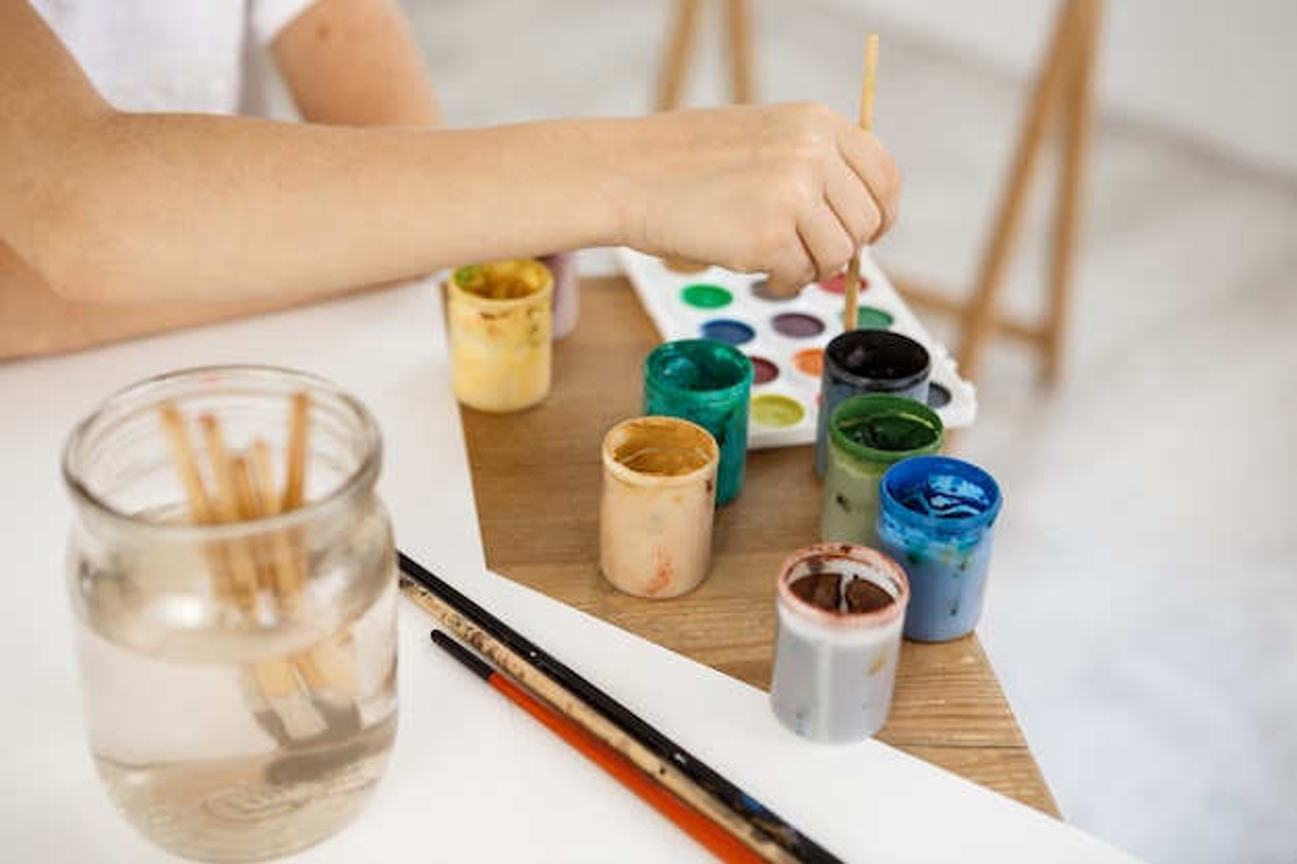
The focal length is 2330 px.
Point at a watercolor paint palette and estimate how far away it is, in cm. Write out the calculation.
Position in the image: (784, 336)
Opposite edges: (622, 270), (974, 394)
Size in the image = √((974 - 622)² + (394 - 270)²) = 373 px
Real size ≈ 13.3 cm
Depth = focal length · real size / size in the image = 2330 · 13.3 / 373 = 83.1 cm
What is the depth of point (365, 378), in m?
0.79
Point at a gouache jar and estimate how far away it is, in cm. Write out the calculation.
Position in the image: (838, 641)
Opposite edges: (827, 742), (846, 543)
Size in the image = √((846 - 827)² + (742 - 543)²) = 200 px
Real size ≈ 5.4 cm
Depth = focal length · real size / size in the image = 2330 · 5.4 / 200 = 62.9 cm
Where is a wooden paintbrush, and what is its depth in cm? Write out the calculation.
Position in the image: (865, 123)
Opposite edges: (850, 328), (873, 34)
Size in the image = √((873 - 850)² + (328 - 34)²) = 295 px
Real size ≈ 9.6 cm
Depth = focal length · real size / size in the image = 2330 · 9.6 / 295 = 75.8 cm
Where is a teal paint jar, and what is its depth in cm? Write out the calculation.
Position in the image: (705, 398)
Opposite edges: (676, 340), (742, 485)
Size in the image = √((742 - 676)² + (485 - 340)²) = 159 px
Real size ≈ 5.0 cm
Depth = focal length · real size / size in the image = 2330 · 5.0 / 159 = 73.3 cm
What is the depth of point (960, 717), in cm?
65.2
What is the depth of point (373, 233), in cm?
70.8
